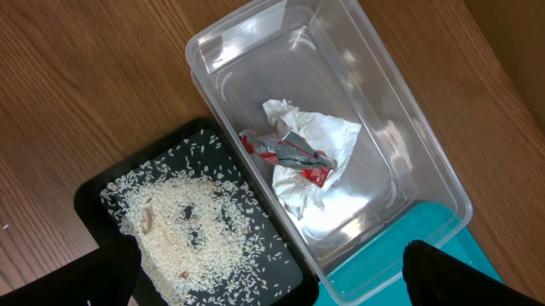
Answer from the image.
closer to camera: the black tray at (94, 183) or the point at (255, 172)?
Answer:
the point at (255, 172)
In this picture, how far from the camera is the tub at (426, 161) in centimeters?
Answer:
32.7 cm
Pick the nearer of the point at (375, 283) and the point at (517, 238).
Answer:
the point at (375, 283)
Pick the nearer of the point at (418, 97) and the point at (37, 121).
Answer:
the point at (37, 121)
